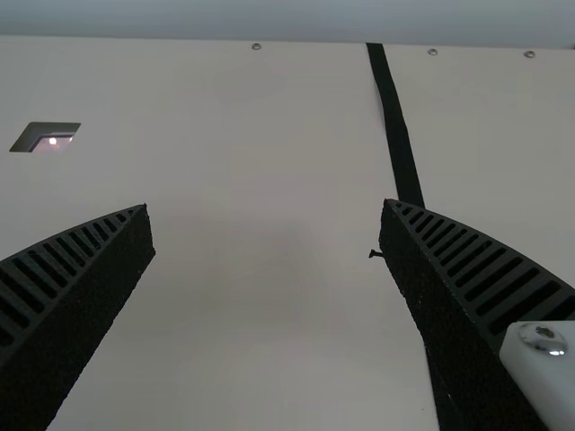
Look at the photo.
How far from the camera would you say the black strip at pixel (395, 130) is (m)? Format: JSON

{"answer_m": 0.408}

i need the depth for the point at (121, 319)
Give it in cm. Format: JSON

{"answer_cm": 27.6}

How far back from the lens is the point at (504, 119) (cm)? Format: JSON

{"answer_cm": 42.1}

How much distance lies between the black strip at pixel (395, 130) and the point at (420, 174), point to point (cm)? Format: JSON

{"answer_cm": 7.0}

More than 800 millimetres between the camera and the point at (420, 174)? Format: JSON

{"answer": false}

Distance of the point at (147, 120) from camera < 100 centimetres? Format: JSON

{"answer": true}

